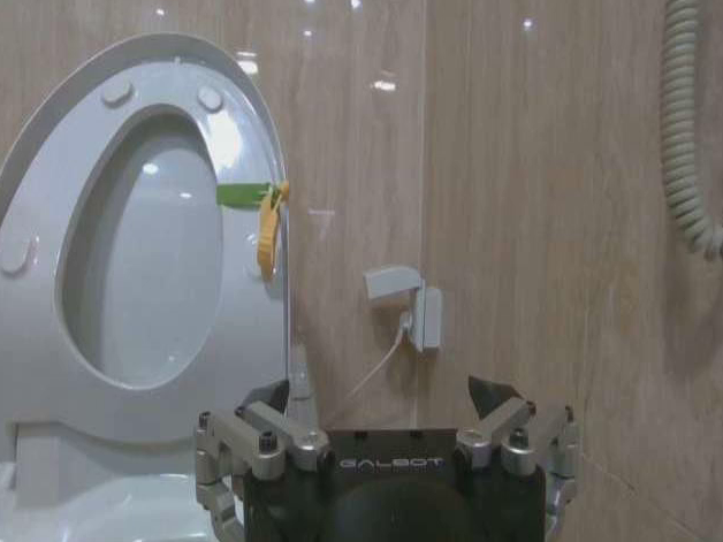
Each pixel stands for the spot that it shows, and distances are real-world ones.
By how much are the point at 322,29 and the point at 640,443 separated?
2.741ft

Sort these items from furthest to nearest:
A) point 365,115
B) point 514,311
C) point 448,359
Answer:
point 365,115 → point 448,359 → point 514,311

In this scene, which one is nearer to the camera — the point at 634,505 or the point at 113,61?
the point at 634,505

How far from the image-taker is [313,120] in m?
0.86

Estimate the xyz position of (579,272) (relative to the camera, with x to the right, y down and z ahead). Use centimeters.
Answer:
(19.0, 0.1, 32.0)

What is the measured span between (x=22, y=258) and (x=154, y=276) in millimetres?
142

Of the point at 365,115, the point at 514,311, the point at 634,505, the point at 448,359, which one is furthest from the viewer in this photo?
the point at 365,115

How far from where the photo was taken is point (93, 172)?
512 millimetres

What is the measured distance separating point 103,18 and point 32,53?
13.5 cm

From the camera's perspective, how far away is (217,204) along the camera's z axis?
1.681ft

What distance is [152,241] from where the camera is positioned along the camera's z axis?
1.795ft

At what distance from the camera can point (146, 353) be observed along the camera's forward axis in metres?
0.52

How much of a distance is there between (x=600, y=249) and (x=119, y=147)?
60.3 cm

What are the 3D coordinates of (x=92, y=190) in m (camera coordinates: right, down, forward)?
(-0.370, -0.083, 0.517)

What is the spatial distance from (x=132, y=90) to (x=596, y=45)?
22.87 inches

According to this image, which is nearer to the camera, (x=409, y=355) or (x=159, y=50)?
(x=159, y=50)

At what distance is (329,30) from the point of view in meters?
0.86

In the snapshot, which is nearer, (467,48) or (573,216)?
(573,216)

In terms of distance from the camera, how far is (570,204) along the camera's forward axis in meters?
0.34

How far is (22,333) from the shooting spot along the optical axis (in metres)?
0.43

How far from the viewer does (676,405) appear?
8.93 inches

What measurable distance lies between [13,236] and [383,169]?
25.92 inches

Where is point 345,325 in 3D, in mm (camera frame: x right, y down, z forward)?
(-36, 95, 878)
